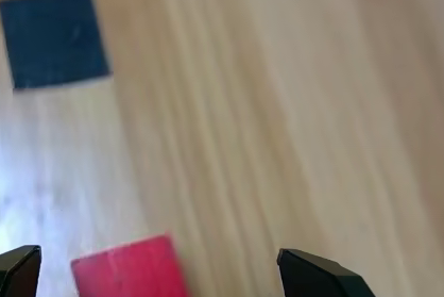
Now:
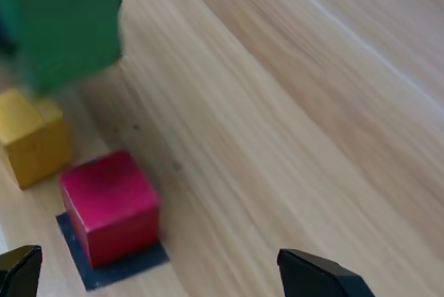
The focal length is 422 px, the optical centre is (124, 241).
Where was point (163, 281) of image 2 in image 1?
[96, 92]
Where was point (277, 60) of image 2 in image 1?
out of view
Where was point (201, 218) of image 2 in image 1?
[158, 29]
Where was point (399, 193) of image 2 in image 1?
[392, 43]
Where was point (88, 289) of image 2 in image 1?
[15, 85]
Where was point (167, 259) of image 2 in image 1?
[107, 68]
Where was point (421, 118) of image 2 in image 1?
out of view
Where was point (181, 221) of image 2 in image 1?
[134, 28]
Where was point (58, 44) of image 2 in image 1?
out of view
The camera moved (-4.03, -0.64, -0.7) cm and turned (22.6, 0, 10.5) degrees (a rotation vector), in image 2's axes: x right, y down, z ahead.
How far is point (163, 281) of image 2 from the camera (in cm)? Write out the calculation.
In image 1: (96, 92)
Lens distortion: small
Without the rotation = (96, 92) rotated by (-22.6, 0, -10.5) degrees = (87, 270)
Shift in x = 87 - 163 = -76 px
Pixels from centre = 87 - 124 = -37 px
Depth = (focal length · move right - pixels from centre · move ahead) / shift = (422 · (-4.03) - (-37) · (-0.7)) / (-76) = (-1700.66 - 25.9) / (-76) = -1726.56 / (-76) = 22.7 cm
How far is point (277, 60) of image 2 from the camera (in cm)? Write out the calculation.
In image 1: out of view, so can't triangulate
Depth by eye ≈ 32.5 cm
